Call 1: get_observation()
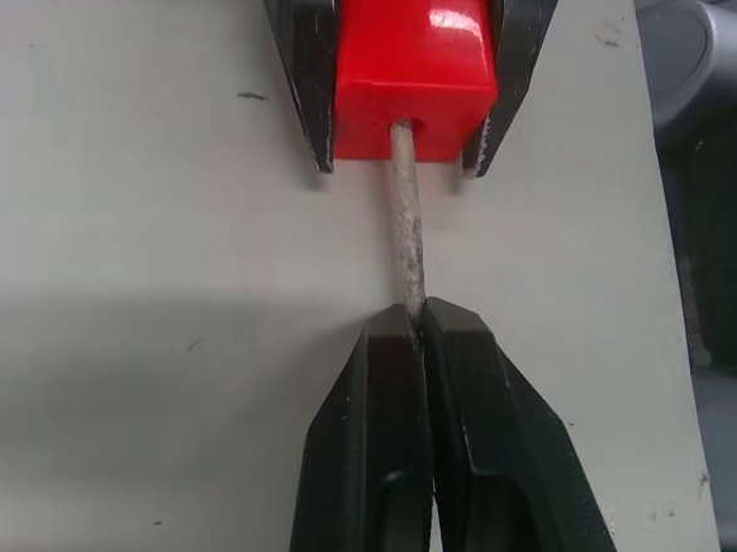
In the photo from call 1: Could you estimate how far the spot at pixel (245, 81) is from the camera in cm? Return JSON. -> {"value_cm": 11.3}
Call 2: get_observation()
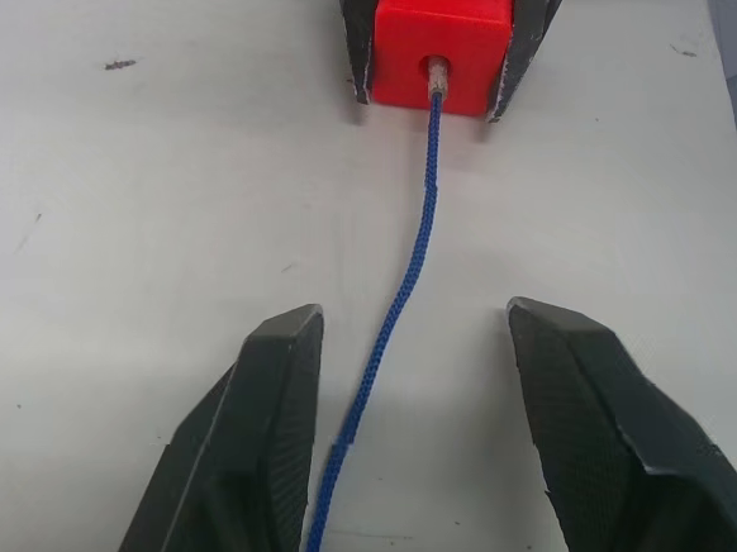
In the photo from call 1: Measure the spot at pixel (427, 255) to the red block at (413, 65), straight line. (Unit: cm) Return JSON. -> {"value_cm": 3.9}
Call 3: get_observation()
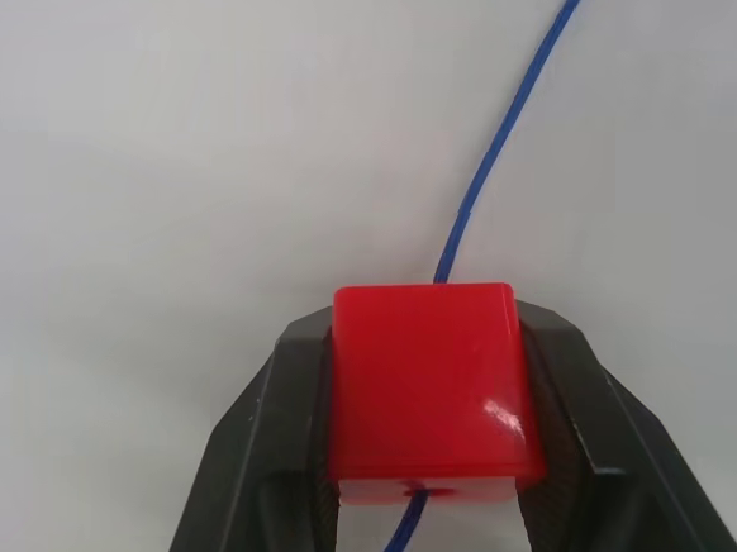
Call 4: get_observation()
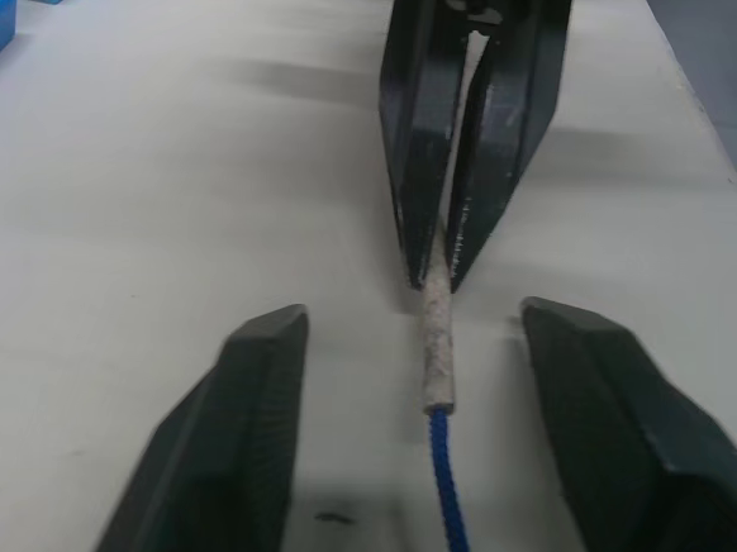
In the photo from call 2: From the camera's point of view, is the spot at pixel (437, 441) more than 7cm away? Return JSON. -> {"value": true}
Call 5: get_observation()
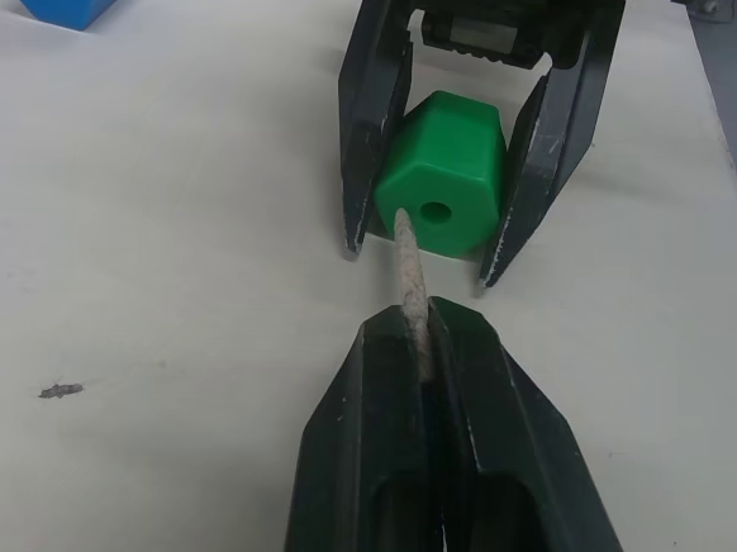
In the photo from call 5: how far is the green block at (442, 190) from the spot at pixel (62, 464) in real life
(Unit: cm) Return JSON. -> {"value_cm": 9.9}
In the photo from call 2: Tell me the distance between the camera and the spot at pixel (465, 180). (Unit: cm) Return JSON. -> {"value_cm": 12.0}
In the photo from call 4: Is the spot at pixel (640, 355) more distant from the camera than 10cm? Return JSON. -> {"value": false}
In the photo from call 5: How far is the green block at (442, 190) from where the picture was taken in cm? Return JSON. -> {"value_cm": 11.7}
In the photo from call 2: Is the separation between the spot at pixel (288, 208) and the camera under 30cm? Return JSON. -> {"value": true}
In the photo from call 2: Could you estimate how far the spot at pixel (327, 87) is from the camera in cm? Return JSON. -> {"value_cm": 13.3}
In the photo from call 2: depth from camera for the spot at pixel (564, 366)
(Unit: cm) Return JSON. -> {"value_cm": 7.3}
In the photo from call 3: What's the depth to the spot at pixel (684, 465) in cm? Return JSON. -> {"value_cm": 6.0}
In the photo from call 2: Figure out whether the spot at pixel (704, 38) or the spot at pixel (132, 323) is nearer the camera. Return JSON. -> {"value": "spot at pixel (132, 323)"}
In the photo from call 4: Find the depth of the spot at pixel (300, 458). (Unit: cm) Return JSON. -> {"value_cm": 9.2}
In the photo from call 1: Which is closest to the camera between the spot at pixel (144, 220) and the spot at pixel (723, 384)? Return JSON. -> {"value": "spot at pixel (144, 220)"}
